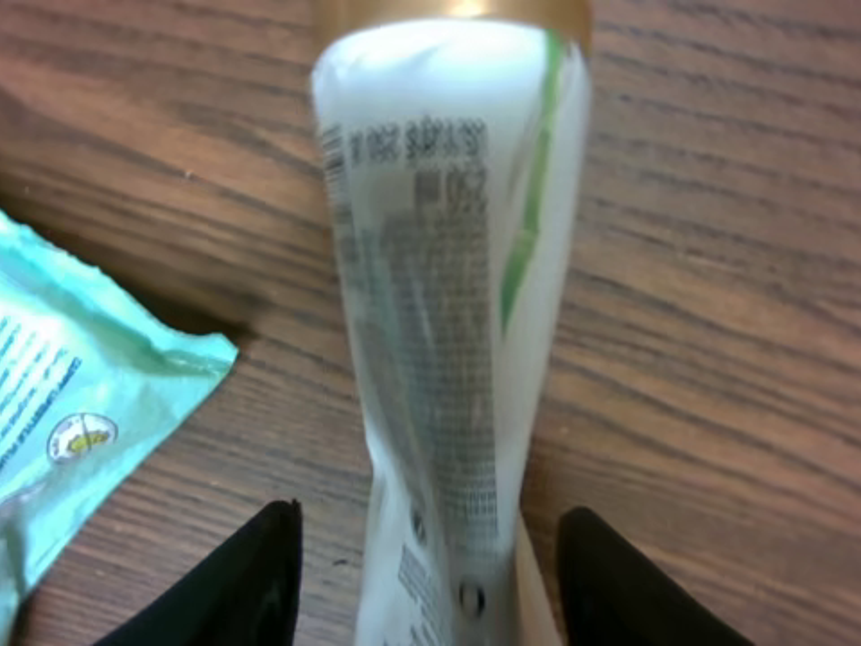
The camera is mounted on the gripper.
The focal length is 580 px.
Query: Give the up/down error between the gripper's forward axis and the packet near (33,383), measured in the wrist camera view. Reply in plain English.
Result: In the tool frame, the up-or-down offset from the tool line to the packet near (33,383) is 1.0 cm up.
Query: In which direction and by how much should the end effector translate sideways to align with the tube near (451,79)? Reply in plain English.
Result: The lateral shift required before the jaws line up with the tube near (451,79) is 0.3 cm right.
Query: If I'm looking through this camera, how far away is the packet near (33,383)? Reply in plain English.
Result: Measured from the camera, the packet near (33,383) is 11.8 cm away.
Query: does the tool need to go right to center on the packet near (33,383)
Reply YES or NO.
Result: NO
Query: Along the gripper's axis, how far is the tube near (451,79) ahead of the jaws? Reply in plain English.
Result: The forward distance from the fingertips along the gripper's pointing direction to the tube near (451,79) is 2.6 cm.
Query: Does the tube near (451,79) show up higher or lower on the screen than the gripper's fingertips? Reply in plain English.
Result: The tube near (451,79) is higher in the photo.
